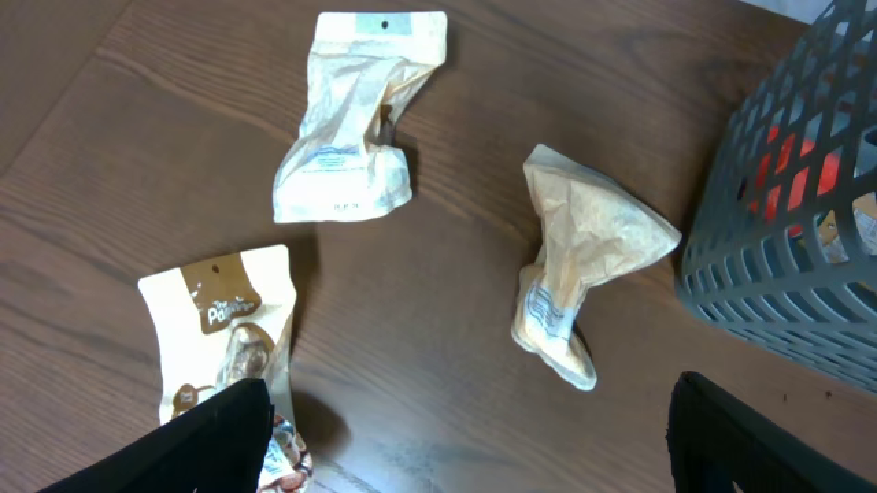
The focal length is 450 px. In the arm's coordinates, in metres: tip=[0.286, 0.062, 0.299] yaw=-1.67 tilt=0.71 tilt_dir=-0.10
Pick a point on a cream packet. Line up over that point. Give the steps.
Cream packet: at (607, 237)
Where the gripper would land: (439, 374)
Offset right in the picture ≈ 0.145 m
Offset up in the picture ≈ 0.116 m
Picture right, in the arm's axes = (cos(yaw), sin(yaw)) = (cos(-1.67), sin(-1.67)) = (-0.099, -0.995)
Picture up, in the arm's axes = (-sin(yaw), cos(yaw)) = (0.995, -0.099)
Move = offset right × picture right + offset up × picture up = 0.145 × (-0.099, -0.995) + 0.116 × (0.995, -0.099) = (0.101, -0.156) m
Goal = tip + move = (0.286, 0.062) + (0.101, -0.156) = (0.387, -0.094) m
Length of the move = √(0.101² + (-0.156)²) = 0.186 m
Already lined up (within 0.02 m)? 0.186 ≥ 0.02, so no
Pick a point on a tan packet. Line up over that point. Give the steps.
Tan packet: at (221, 300)
Where the gripper would land: (439, 374)
Offset right in the picture ≈ -0.194 m
Offset up in the picture ≈ 0.062 m
Picture right, in the arm's axes = (cos(yaw), sin(yaw)) = (cos(-1.67), sin(-1.67)) = (-0.099, -0.995)
Picture up, in the arm's axes = (-sin(yaw), cos(yaw)) = (0.995, -0.099)
Move = offset right × picture right + offset up × picture up = -0.194 × (-0.099, -0.995) + 0.062 × (0.995, -0.099) = (0.081, 0.187) m
Goal = tip + move = (0.286, 0.062) + (0.081, 0.187) = (0.367, 0.249) m
Length of the move = √(0.081² + 0.187²) = 0.204 m
Already lined up (within 0.02 m)? 0.204 ≥ 0.02, so no
